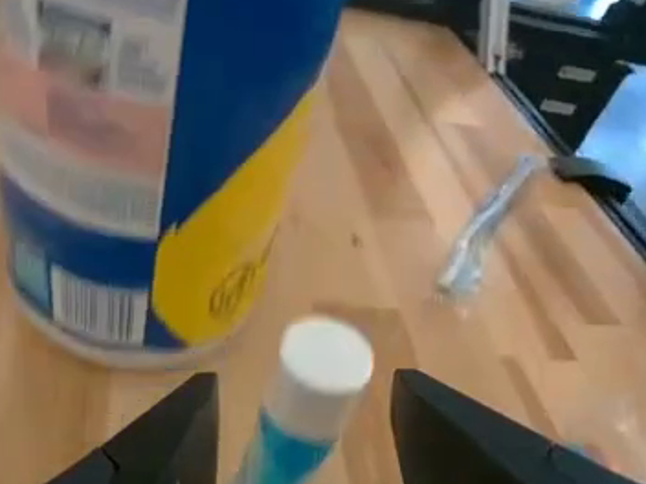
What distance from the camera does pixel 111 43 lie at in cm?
14.1

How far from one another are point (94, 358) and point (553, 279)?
257 millimetres

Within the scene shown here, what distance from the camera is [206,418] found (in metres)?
0.08

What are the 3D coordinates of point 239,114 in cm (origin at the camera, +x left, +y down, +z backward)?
(2.3, -3.5, -16.3)

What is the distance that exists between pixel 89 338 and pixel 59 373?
21mm

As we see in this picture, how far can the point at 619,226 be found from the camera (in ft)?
1.39

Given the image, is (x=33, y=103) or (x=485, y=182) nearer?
(x=33, y=103)

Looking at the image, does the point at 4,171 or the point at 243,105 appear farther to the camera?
the point at 4,171

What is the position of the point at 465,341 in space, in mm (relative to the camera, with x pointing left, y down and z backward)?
(-67, 48, -290)

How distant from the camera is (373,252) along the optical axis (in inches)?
12.80

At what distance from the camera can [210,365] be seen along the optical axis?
0.23 meters

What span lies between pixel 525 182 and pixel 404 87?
14.4 centimetres

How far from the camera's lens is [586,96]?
754 millimetres

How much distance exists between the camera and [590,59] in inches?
28.73

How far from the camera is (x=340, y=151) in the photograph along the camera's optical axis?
40.1 centimetres

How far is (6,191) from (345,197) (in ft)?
0.69

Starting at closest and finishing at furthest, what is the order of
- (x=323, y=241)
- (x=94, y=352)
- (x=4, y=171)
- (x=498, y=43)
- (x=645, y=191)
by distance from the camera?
(x=4, y=171) < (x=94, y=352) < (x=323, y=241) < (x=498, y=43) < (x=645, y=191)

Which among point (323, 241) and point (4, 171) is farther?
point (323, 241)

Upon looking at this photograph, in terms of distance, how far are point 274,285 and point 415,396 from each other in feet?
0.63

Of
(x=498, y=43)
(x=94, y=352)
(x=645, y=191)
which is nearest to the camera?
(x=94, y=352)

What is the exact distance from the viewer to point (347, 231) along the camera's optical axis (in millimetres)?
334

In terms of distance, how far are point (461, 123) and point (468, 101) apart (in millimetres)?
48

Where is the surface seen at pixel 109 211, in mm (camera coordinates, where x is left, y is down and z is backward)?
(63, -9, -171)
